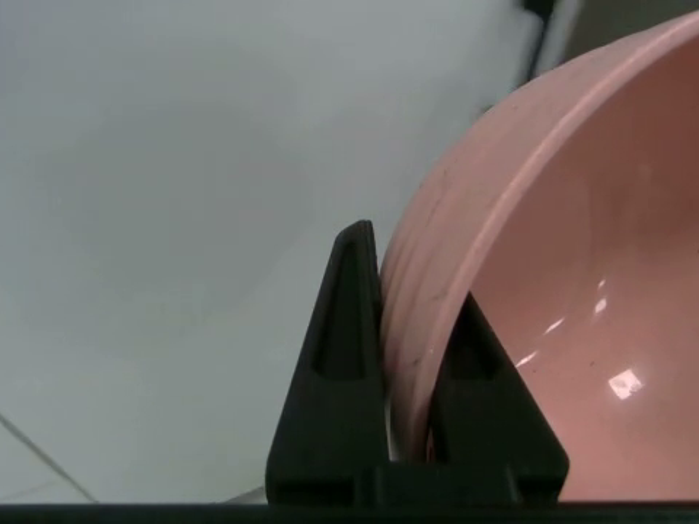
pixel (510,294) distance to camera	15.6 cm
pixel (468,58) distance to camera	30.7 cm
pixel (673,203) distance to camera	15.1 cm
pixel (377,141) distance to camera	32.2 cm
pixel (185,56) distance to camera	23.6 cm
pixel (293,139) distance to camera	29.3 cm
